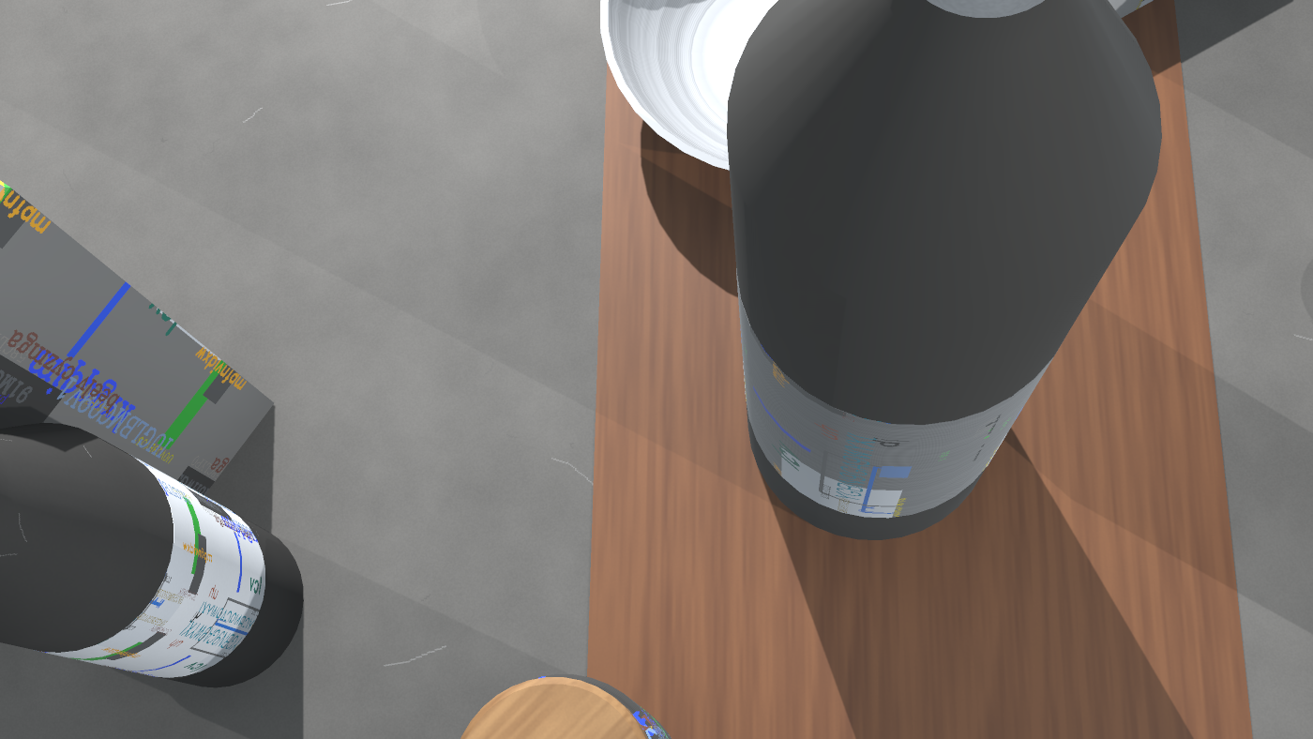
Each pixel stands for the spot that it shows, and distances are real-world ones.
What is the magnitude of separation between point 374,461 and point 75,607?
0.165 meters

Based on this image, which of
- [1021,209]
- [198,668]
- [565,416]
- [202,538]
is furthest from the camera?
[565,416]

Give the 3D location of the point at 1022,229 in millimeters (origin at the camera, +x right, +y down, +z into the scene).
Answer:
(68, -26, 260)

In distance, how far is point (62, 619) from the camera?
36.4cm

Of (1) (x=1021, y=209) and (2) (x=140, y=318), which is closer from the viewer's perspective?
(1) (x=1021, y=209)

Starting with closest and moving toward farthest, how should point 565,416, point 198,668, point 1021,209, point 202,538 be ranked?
point 1021,209 < point 202,538 < point 198,668 < point 565,416

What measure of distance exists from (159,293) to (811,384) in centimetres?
31.0

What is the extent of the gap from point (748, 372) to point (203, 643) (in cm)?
19.1

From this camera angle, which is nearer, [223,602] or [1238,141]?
[223,602]

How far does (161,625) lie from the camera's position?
1.334ft

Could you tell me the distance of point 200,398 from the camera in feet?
1.574

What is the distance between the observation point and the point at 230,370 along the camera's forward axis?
0.487 m

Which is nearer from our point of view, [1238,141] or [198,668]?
[198,668]

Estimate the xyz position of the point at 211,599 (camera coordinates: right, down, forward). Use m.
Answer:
(-0.136, 0.070, 0.427)

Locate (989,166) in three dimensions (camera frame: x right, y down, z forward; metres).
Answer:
(0.059, -0.036, 0.248)

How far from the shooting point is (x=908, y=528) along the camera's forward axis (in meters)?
0.481

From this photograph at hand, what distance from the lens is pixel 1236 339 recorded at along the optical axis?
50.7 cm

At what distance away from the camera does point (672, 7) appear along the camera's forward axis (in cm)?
55.2

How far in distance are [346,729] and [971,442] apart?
0.813ft

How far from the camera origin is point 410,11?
577mm

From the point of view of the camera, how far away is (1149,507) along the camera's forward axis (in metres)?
0.491

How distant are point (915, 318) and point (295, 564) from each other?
0.307 meters

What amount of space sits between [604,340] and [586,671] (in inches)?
4.79
